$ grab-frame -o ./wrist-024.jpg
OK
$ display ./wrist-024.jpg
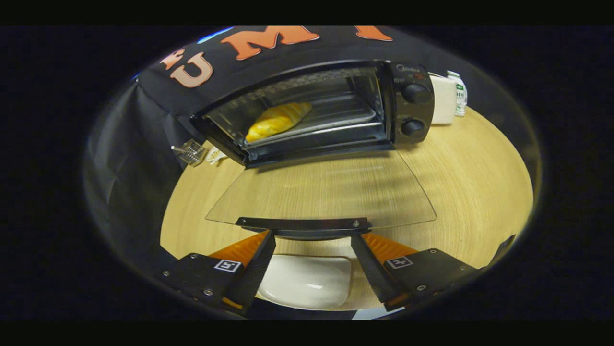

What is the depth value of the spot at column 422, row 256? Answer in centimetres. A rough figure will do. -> 7 cm
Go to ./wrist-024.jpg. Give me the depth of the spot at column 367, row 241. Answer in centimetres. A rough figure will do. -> 12 cm
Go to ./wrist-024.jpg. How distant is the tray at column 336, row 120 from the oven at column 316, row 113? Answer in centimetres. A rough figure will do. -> 6 cm
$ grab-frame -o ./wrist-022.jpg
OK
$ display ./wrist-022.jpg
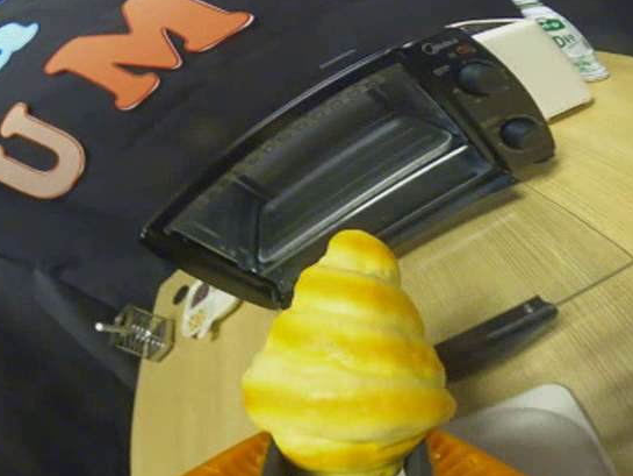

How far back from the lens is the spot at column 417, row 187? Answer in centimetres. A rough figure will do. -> 34 cm
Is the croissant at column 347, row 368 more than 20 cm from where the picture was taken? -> no
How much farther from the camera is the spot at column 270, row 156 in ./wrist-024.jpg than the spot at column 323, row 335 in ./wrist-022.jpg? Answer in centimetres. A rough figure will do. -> 21 cm
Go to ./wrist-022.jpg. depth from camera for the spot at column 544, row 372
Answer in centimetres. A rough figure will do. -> 20 cm
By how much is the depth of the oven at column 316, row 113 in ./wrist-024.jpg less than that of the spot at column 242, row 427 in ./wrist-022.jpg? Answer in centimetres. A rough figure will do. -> 8 cm
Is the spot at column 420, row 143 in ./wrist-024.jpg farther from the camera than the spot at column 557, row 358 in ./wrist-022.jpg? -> yes
